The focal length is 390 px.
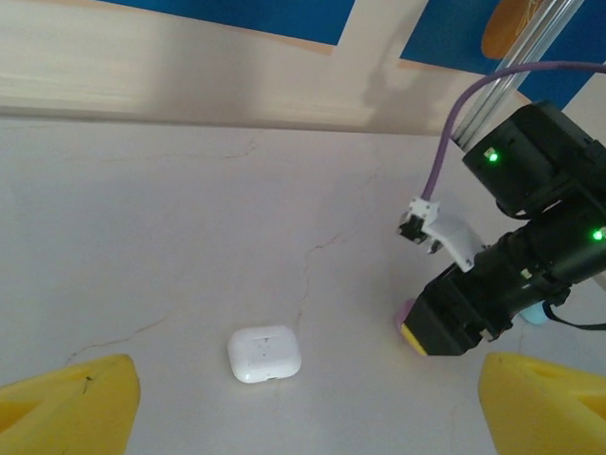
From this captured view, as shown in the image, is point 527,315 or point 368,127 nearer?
point 527,315

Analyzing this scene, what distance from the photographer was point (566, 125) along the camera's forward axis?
0.887 feet

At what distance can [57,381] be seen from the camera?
0.07 m

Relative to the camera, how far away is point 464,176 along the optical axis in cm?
70.9

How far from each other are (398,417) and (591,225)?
21.2 cm

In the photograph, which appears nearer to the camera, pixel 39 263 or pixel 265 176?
pixel 39 263

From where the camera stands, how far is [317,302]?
0.39 meters

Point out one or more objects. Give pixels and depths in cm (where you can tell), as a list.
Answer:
- pink charging case [404,314]
- closed white charging case [265,353]: 31.1 cm

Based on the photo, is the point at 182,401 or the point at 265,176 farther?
the point at 265,176

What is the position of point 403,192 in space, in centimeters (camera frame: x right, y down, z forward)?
(15.3, -5.4, 59.8)

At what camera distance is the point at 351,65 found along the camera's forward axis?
23.87 inches

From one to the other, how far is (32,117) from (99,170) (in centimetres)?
12.6

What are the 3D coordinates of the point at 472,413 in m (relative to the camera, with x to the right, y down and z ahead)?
(0.158, 0.173, 0.362)

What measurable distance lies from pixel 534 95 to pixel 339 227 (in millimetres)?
530

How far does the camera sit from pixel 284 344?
0.32 meters

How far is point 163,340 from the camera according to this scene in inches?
12.29

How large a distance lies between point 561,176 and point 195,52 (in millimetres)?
428

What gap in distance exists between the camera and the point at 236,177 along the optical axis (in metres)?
0.49
